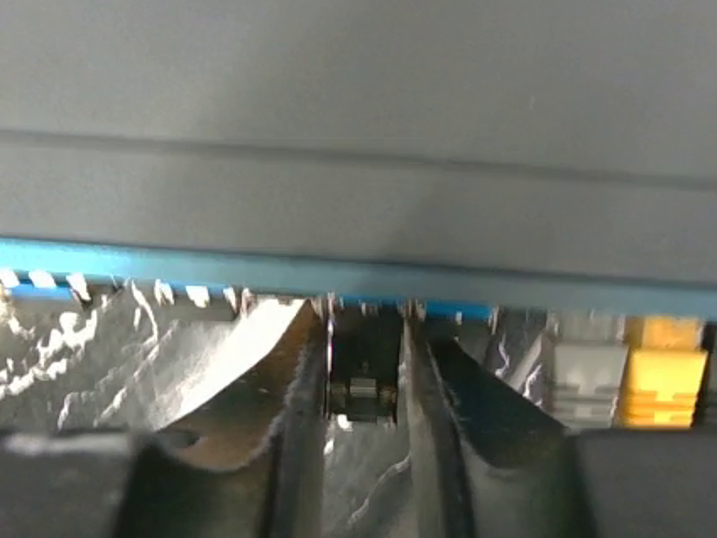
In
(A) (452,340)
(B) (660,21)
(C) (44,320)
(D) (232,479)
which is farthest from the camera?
(C) (44,320)

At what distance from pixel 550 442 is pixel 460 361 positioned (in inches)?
1.29

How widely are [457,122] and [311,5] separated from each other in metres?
0.027

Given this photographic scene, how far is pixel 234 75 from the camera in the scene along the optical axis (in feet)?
0.315

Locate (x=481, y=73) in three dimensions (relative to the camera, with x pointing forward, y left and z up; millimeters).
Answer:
(95, -18, 29)

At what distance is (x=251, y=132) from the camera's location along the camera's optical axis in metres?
0.098

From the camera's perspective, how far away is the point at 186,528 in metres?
0.052

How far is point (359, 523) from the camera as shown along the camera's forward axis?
1.498 ft

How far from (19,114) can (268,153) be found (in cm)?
3.7

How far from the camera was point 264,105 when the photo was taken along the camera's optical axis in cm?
9.7

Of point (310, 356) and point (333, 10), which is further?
point (310, 356)

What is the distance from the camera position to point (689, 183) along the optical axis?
98 mm

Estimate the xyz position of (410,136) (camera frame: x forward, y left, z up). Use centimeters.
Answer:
(9.8, -0.8, 2.0)

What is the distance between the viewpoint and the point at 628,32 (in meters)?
0.094

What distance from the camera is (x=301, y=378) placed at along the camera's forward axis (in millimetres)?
104

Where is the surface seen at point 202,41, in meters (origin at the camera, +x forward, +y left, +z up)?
(0.095, 0.023, 0.033)

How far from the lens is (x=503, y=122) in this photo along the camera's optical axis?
3.81 inches

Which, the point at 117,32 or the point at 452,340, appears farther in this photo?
the point at 452,340

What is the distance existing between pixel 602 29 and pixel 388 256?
46 millimetres

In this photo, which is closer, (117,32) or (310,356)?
(117,32)

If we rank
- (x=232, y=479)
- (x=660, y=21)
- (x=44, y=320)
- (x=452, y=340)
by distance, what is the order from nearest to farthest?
1. (x=232, y=479)
2. (x=660, y=21)
3. (x=452, y=340)
4. (x=44, y=320)

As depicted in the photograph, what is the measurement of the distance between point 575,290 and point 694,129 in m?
0.030

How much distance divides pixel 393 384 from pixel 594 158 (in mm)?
61
